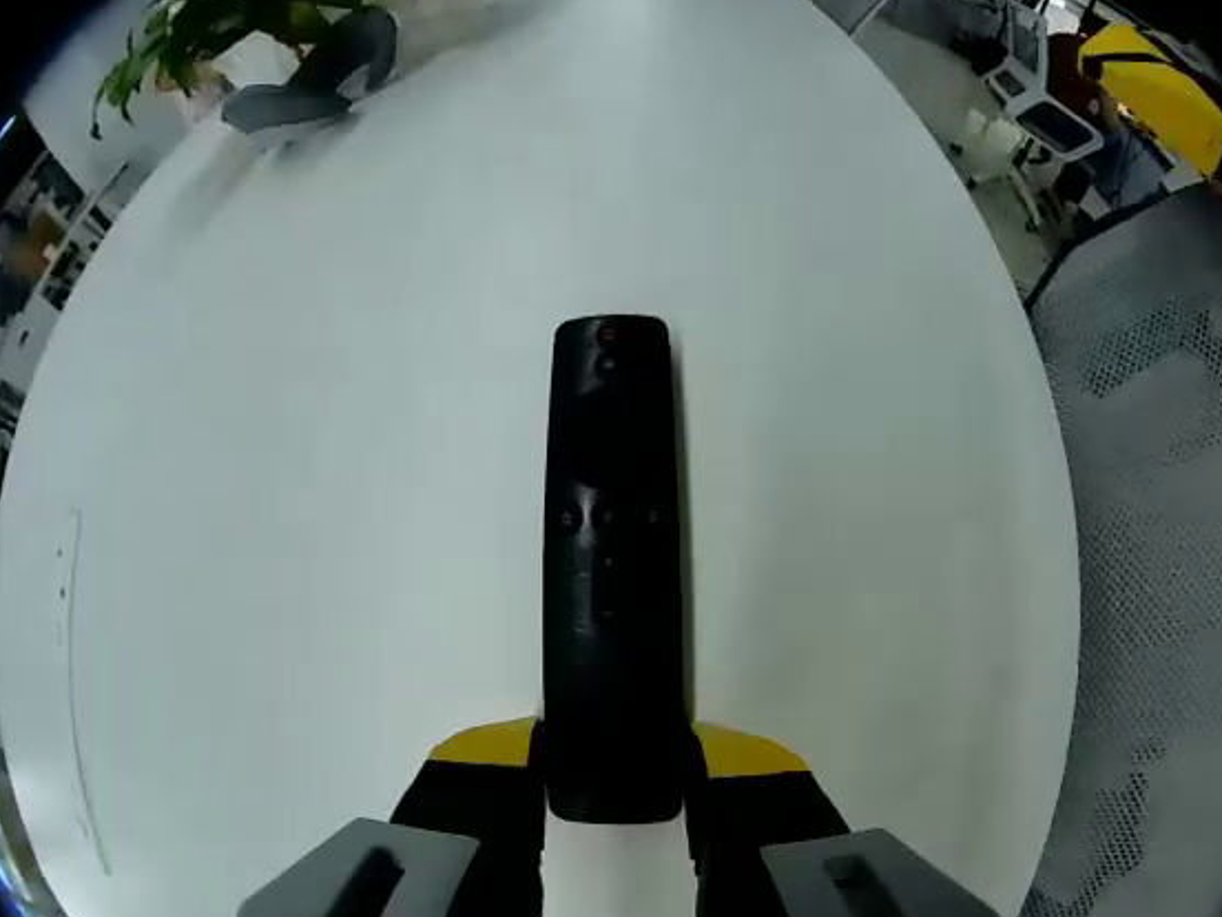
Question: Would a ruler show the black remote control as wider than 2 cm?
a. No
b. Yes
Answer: b.

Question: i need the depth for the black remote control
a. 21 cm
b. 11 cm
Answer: b.

